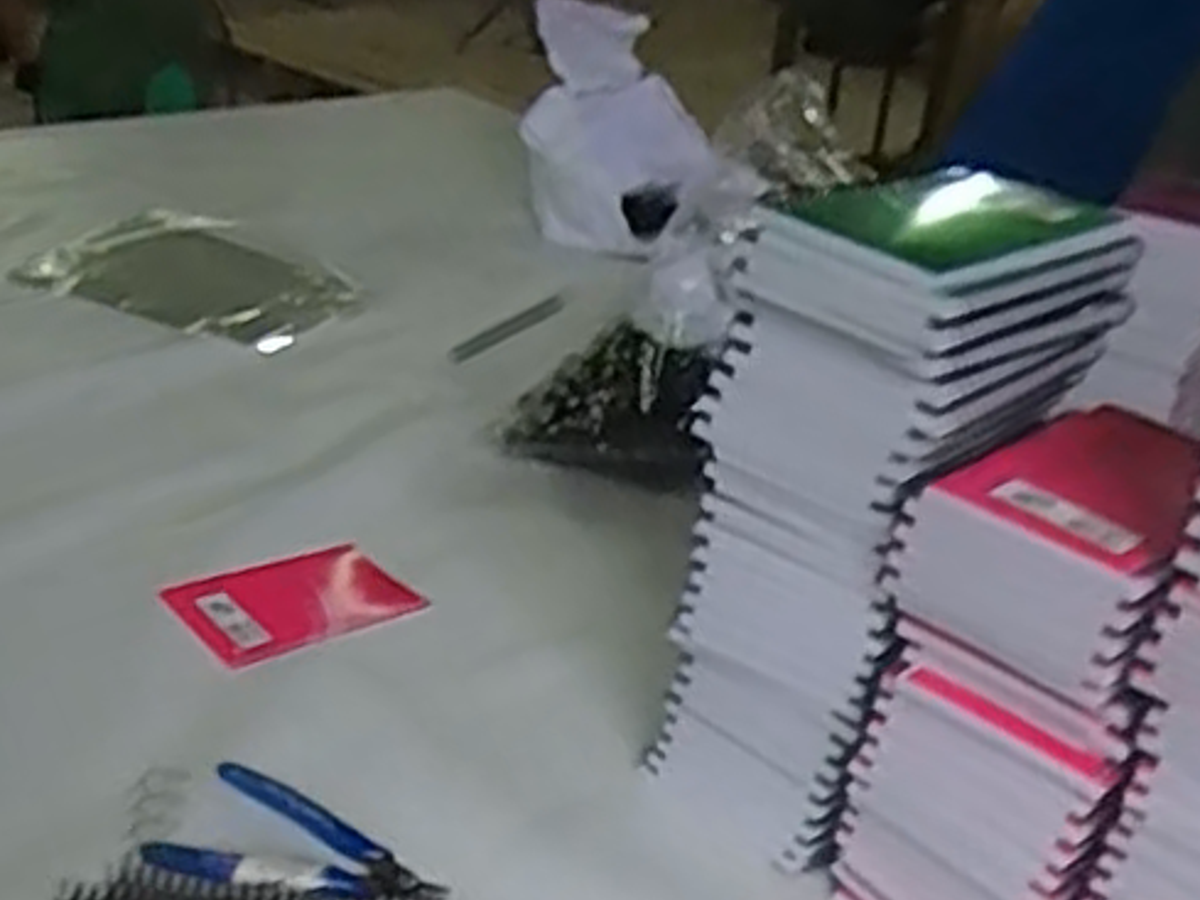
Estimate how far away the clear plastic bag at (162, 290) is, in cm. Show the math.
Edges: (10, 272), (357, 303)
Real size ~ 28.4 cm
Apparent size = sqrt((357 - 10)**2 + (303 - 272)**2) = 348 px
Focal length ~ 1450 px
Depth = focal length * real size / apparent size = 1450 * 28.4 / 348 = 118.3 cm
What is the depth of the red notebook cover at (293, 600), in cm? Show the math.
Edges: (159, 595), (428, 603)
Real size ~ 14.7 cm
Apparent size = sqrt((428 - 159)**2 + (603 - 595)**2) = 269 px
Depth = focal length * real size / apparent size = 1450 * 14.7 / 269 = 79.2 cm
